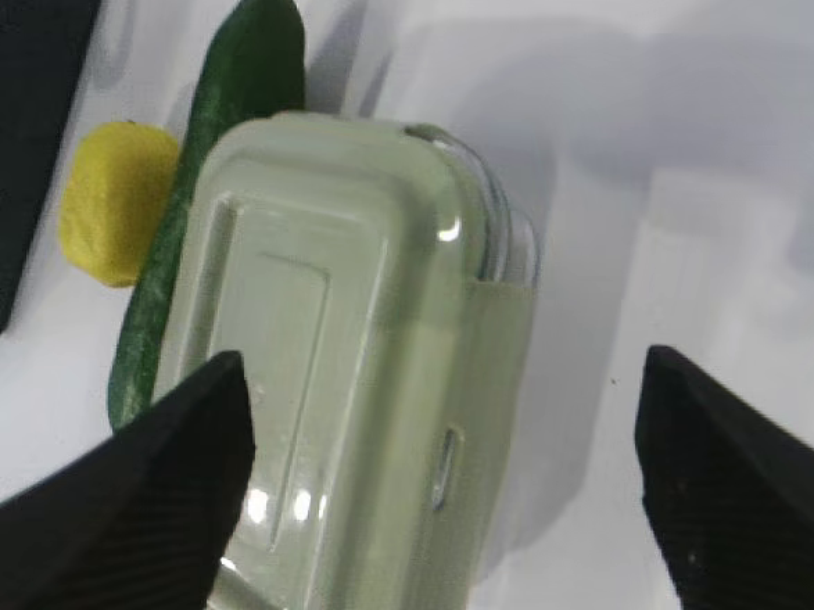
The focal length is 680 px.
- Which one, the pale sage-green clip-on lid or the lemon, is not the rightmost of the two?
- The lemon.
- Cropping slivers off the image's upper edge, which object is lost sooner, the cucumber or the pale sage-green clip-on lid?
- The cucumber.
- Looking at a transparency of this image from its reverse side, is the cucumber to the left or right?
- Right.
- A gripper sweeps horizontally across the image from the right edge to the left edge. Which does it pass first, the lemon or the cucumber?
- The cucumber.
